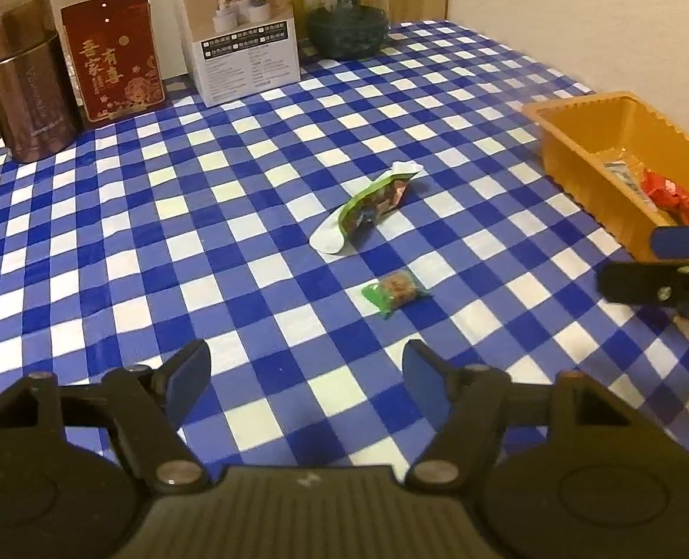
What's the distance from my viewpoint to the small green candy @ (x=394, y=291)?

297 mm

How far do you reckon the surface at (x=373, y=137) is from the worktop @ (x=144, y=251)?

261 mm

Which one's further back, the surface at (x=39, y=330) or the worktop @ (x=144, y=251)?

the worktop @ (x=144, y=251)

